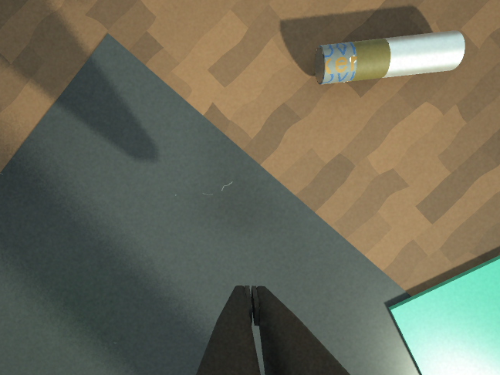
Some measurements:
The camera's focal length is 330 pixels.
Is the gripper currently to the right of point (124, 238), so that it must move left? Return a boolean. True
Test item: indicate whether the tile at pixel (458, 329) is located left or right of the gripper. Right
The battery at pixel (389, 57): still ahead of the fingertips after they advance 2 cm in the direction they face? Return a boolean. True
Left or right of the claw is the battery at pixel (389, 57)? Right
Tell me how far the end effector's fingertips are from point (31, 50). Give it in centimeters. 16.3 cm
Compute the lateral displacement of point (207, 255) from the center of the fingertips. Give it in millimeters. 21 mm left
